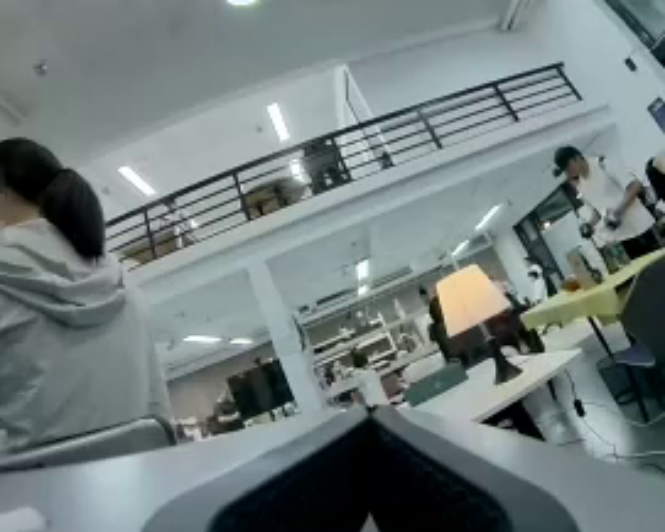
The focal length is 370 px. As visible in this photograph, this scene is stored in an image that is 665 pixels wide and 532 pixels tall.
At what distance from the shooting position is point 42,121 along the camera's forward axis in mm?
4711

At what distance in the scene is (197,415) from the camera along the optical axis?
7615mm

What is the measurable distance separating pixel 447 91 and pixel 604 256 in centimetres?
366.2

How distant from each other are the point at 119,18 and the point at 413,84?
13.684 feet

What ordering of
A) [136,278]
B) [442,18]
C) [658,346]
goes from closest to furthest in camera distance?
1. [658,346]
2. [136,278]
3. [442,18]

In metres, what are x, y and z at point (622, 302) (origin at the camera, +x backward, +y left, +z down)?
(-1.607, -1.501, 0.228)

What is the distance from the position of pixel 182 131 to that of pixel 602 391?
6.75 meters

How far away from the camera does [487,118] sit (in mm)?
4590

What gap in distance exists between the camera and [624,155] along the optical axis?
14.157 feet

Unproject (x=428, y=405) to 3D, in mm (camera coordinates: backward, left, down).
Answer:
(-1228, -321, 489)

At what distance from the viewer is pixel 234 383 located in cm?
551.6

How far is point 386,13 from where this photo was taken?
4.99 metres

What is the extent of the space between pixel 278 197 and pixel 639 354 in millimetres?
4176

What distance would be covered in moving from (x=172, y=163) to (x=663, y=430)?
24.799 ft

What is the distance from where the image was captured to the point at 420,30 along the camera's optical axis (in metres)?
4.87

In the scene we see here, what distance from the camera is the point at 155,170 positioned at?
6.66 m

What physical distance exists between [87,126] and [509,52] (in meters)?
6.55

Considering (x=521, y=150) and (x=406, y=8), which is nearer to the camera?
(x=521, y=150)

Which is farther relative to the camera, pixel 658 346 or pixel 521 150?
pixel 521 150

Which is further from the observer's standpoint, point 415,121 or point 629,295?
point 415,121

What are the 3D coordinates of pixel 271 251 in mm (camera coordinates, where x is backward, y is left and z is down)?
(-4128, 683, -159)

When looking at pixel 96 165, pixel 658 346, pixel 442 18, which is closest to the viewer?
pixel 658 346

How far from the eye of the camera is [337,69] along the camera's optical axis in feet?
18.57
